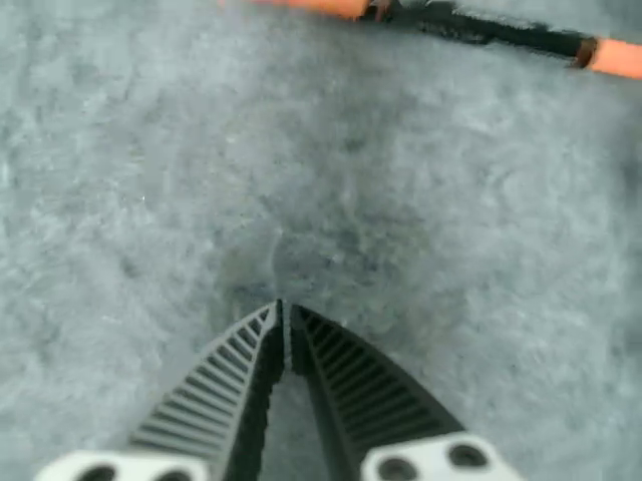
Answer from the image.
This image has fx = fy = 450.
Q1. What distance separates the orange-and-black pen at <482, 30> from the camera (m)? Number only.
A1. 0.147

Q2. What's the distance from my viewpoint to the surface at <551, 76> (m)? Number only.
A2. 0.149

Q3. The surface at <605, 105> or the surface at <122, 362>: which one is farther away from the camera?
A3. surface at <605, 105>

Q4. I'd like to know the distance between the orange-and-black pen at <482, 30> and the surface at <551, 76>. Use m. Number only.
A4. 0.028

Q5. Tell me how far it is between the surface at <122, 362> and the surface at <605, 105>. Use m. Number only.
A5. 0.171

